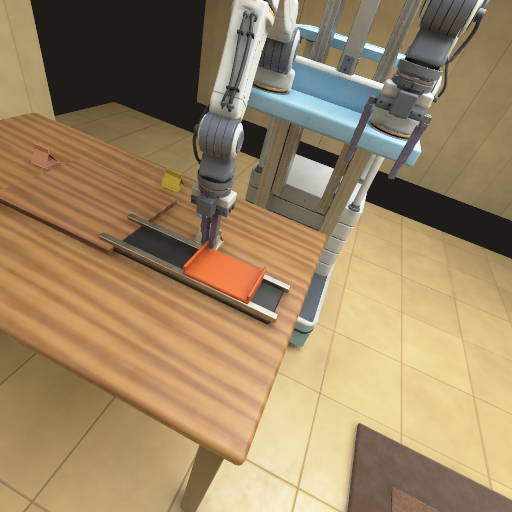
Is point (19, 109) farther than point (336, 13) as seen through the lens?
Yes

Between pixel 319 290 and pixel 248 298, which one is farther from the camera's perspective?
pixel 319 290

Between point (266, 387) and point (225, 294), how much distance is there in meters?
0.191

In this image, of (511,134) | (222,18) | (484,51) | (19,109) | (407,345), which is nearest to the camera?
(407,345)

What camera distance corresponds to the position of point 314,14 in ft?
9.364

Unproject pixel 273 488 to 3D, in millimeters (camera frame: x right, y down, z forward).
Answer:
(59, 780, 1005)

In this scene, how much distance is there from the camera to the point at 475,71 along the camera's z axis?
266.3 cm

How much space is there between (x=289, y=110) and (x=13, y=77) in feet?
6.044

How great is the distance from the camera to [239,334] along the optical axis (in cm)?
57.1

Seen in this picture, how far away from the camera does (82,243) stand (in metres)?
0.650

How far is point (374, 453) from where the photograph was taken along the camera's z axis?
3.713ft

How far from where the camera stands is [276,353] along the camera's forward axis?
0.559 metres

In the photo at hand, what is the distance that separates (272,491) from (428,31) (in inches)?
49.76

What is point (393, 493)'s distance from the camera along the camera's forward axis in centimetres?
104.4

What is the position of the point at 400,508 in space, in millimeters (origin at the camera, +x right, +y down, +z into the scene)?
(490, 856, 1016)

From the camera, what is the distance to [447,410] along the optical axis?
136.6cm

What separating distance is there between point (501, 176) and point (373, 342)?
2.687m

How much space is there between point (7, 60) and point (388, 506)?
2724mm

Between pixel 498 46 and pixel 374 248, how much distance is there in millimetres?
2094

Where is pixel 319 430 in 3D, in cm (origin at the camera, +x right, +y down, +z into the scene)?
(24.9, 68.5, 117.6)

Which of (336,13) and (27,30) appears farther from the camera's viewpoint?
(27,30)

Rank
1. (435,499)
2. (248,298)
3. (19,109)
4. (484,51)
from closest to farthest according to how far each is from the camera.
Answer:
(248,298), (435,499), (19,109), (484,51)

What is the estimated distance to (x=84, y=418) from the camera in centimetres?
103.0
